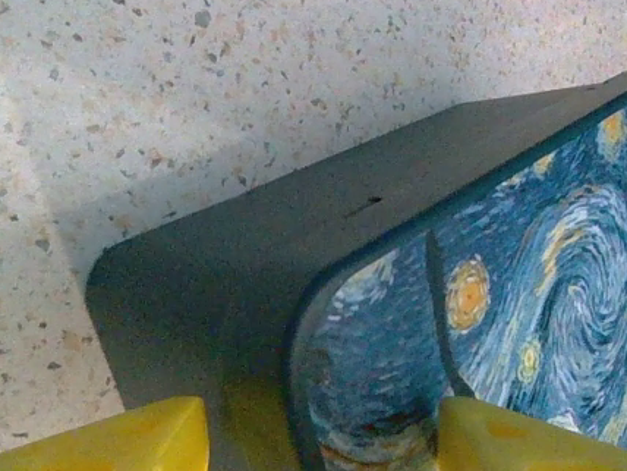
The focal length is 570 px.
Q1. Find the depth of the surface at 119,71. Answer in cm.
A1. 13 centimeters

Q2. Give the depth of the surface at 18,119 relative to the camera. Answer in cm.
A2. 12 centimeters

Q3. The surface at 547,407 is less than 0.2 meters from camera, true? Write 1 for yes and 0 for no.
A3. 1

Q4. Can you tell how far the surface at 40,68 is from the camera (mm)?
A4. 119 millimeters

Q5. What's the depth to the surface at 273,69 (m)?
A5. 0.16 meters

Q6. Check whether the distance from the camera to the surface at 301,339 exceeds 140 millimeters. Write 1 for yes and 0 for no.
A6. 0

